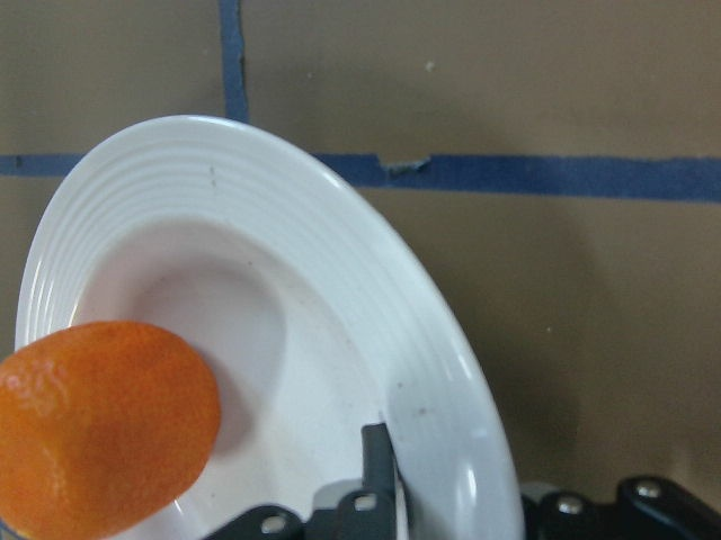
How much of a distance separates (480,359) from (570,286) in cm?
3.4

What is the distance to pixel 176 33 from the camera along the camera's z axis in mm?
185

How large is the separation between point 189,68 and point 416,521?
16.3 centimetres

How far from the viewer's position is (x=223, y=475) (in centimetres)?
20.3

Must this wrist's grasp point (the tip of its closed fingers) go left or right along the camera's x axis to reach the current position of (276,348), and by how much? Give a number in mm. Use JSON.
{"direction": "left", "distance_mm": 41}

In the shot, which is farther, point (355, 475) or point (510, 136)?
point (355, 475)

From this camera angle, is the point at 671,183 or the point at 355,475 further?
the point at 355,475

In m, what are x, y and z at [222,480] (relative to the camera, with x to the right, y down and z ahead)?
(-0.055, 0.082, 0.204)

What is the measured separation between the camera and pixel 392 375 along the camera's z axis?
0.125 metres

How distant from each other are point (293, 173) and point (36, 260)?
0.424 ft

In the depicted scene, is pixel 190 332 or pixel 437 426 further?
pixel 190 332

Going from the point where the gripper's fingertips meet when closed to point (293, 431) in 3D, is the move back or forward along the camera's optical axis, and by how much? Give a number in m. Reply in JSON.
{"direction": "forward", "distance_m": 0.022}

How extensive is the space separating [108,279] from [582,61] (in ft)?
0.545

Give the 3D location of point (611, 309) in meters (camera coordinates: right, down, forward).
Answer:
(0.063, 0.010, 0.133)

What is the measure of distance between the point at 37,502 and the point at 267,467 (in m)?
0.072

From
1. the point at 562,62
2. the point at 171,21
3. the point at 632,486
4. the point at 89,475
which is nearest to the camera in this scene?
the point at 632,486

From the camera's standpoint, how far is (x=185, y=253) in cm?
17.1

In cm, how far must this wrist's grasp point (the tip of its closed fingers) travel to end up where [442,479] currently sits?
4.1

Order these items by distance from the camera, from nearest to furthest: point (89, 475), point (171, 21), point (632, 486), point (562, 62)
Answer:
point (632, 486) < point (562, 62) < point (89, 475) < point (171, 21)

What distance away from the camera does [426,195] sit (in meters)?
0.151

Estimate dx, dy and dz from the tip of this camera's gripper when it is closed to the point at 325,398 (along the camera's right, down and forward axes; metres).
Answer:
(-0.024, -0.016, 0.011)

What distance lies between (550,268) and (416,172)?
0.046 m

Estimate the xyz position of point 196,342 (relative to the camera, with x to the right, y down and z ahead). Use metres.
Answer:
(-0.061, 0.027, 0.194)

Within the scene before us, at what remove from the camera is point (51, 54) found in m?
0.223

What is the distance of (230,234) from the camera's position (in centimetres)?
15.3

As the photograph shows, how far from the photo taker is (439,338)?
115 millimetres

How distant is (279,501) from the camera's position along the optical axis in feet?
0.622
